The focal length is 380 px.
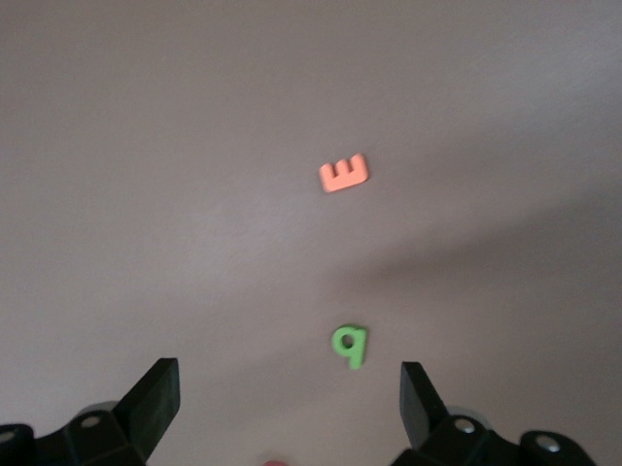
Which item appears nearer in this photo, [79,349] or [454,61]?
[454,61]

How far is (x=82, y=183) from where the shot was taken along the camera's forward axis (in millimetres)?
330

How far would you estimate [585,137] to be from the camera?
0.25 meters

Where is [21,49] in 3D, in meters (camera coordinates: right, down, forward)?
(-0.255, -0.163, 0.326)

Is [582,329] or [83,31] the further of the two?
[83,31]

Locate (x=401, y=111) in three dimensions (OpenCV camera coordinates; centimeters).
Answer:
(6.3, -9.0, 26.9)

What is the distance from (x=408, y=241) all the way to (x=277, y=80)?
157 millimetres

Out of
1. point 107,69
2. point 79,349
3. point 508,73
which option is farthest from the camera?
point 79,349

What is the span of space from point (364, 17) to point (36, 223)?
1.103ft

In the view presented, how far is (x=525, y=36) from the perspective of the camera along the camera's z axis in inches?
9.76

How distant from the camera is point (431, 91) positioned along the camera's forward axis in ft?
0.86

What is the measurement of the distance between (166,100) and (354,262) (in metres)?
0.20

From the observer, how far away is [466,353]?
280 millimetres

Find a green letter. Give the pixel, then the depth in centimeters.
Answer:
[349,344], 29.7 centimeters

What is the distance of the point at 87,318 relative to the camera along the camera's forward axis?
1.137ft

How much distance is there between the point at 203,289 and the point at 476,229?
0.22m

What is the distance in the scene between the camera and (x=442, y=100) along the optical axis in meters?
0.26

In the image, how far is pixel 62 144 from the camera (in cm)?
32.9
